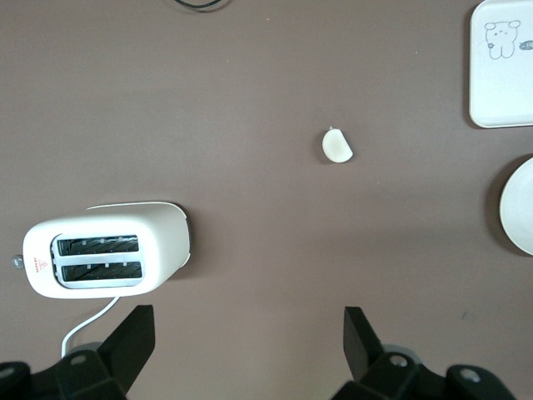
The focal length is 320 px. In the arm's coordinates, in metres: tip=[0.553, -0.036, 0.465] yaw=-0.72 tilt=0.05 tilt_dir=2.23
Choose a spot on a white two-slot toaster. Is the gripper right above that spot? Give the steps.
White two-slot toaster: pixel (104, 257)
Going straight down, the gripper lands at: (277, 216)
Offset right in the image ≈ -0.272 m
Offset up in the image ≈ -0.046 m
Image right, in the arm's axes = (cos(yaw), sin(yaw)) = (cos(-0.72), sin(-0.72)) = (0.752, -0.659)
Image up, in the arm's axes = (-sin(yaw), cos(yaw)) = (0.659, 0.752)
Move = offset right × image right + offset up × image up = -0.272 × (0.752, -0.659) + (-0.046) × (0.659, 0.752) = (-0.235, 0.145) m
New position = tip + move = (0.553, -0.036) + (-0.235, 0.145) = (0.318, 0.109) m
Distance to move = √((-0.235)² + 0.145²) = 0.276 m
Lined up (within 0.02 m)? 0.276 ≥ 0.02, so no
